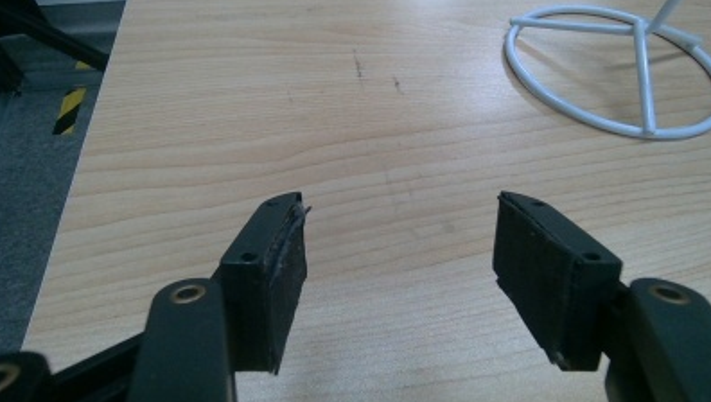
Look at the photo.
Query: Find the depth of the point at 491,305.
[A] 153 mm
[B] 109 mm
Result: A
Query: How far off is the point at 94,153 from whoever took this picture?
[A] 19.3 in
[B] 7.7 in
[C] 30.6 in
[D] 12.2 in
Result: B
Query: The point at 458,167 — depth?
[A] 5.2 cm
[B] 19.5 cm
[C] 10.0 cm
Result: B
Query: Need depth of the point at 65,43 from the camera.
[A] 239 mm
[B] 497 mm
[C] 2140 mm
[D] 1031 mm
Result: D
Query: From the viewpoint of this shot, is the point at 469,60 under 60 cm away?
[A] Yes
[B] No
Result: A
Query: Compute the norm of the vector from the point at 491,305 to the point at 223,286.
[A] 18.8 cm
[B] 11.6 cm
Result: B
